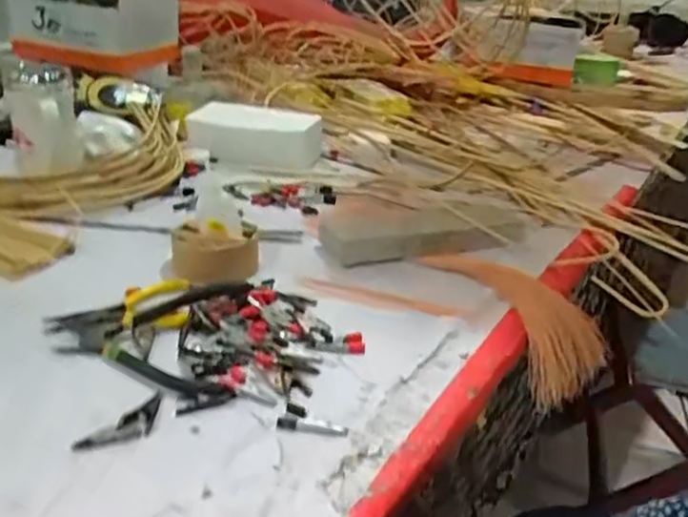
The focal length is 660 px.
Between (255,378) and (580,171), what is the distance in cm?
68.1

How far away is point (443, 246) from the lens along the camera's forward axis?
26.89 inches

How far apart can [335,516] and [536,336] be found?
275 millimetres

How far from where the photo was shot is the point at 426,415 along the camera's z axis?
0.458 metres

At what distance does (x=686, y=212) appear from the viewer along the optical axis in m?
2.501

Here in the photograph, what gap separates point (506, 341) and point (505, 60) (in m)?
0.796

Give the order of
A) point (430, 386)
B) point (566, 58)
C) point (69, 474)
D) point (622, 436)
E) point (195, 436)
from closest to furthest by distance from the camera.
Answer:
1. point (69, 474)
2. point (195, 436)
3. point (430, 386)
4. point (566, 58)
5. point (622, 436)

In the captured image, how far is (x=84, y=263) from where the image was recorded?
644 mm

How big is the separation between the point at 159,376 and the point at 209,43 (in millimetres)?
985

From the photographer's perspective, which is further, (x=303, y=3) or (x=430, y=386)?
(x=303, y=3)

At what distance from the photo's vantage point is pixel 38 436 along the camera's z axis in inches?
16.44

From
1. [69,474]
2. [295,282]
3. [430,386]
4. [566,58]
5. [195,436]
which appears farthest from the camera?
[566,58]

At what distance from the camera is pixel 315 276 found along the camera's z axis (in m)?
0.644

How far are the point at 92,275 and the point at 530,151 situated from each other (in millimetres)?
686

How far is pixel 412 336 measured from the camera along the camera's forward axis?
546mm

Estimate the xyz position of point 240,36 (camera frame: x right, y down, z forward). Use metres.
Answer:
(-0.212, -0.454, 1.344)

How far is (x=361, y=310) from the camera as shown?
0.590 m

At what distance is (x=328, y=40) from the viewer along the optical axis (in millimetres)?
1235

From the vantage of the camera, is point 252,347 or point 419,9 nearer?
point 252,347

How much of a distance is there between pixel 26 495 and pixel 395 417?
0.761ft

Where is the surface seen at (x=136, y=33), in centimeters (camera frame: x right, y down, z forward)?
(-36.0, -39.0, 113.9)

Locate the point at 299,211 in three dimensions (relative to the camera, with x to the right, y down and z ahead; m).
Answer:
(-0.053, -0.056, 0.782)
